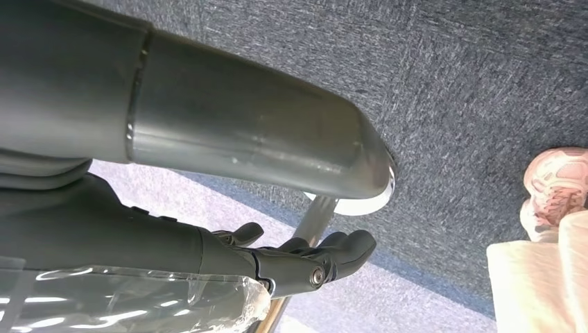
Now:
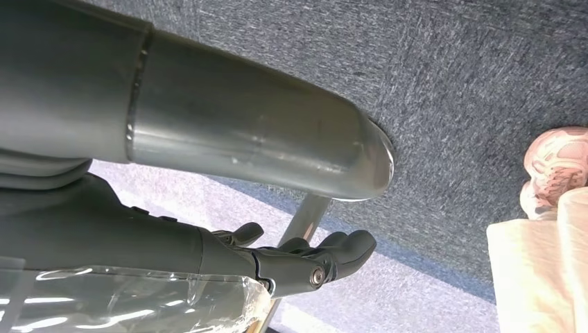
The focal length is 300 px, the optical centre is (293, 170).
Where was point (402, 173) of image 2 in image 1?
[403, 188]
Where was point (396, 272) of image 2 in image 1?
[396, 286]
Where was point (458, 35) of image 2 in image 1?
[458, 56]
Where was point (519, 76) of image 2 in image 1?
[517, 97]
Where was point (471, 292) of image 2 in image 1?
[471, 308]
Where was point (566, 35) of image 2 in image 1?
[563, 60]
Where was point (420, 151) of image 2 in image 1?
[421, 167]
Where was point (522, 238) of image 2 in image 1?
[524, 260]
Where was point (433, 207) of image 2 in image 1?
[433, 223]
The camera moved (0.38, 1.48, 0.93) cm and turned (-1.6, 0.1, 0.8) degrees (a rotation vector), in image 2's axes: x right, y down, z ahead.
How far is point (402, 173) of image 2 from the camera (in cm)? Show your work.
Match in image 1: (403, 188)
Lens distortion: small
Without the rotation = (403, 188) rotated by (1.6, -0.1, -0.8) degrees = (402, 178)
Parallax in y = 178 - 173 = 5 px, too small to triangulate
Estimated depth ≈ 79.5 cm
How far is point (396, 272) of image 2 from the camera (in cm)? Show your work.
Match in image 1: (396, 286)
Lens distortion: small
Without the rotation = (396, 286) rotated by (1.6, -0.1, -0.8) degrees = (396, 275)
Parallax in y = 275 - 272 = 3 px, too small to triangulate
Estimated depth ≈ 108.9 cm
